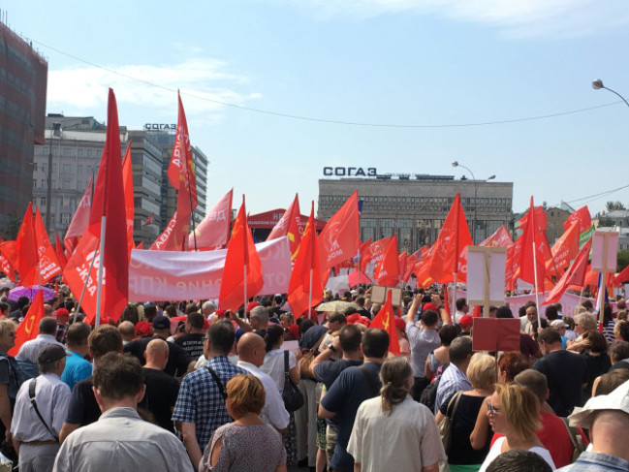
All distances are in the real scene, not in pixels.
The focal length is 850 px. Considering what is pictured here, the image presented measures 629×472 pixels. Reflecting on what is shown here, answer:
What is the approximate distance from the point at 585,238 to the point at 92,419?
651 inches

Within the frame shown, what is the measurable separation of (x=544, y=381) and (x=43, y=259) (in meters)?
16.4

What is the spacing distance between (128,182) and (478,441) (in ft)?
27.2

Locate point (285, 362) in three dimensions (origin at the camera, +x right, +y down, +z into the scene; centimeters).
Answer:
(-25, 108, 723)

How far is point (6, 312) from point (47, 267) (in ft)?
20.5

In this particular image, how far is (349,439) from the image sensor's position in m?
5.58

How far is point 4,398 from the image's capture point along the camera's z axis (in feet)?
20.8

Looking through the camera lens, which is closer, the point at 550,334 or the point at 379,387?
the point at 379,387

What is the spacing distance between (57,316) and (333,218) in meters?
6.33

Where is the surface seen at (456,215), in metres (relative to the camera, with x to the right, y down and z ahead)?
(2.37, -0.34, 14.12)

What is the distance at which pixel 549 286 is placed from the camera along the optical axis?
20.2 metres

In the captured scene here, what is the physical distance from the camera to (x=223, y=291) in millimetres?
11446

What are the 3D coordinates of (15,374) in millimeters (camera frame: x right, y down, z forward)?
(-2323, 1079, 6615)

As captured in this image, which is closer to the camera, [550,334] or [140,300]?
[550,334]

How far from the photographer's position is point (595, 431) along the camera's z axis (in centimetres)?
272

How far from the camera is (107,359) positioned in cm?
419

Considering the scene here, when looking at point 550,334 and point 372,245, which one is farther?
point 372,245

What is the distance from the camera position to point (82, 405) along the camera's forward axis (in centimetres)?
506

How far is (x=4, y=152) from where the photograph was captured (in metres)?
68.5

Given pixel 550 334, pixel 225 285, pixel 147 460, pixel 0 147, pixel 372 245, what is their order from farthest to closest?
pixel 0 147, pixel 372 245, pixel 225 285, pixel 550 334, pixel 147 460

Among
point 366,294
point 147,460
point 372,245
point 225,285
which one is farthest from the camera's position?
point 372,245

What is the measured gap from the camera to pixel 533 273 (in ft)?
48.3

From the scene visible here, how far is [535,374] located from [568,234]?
50.5 feet
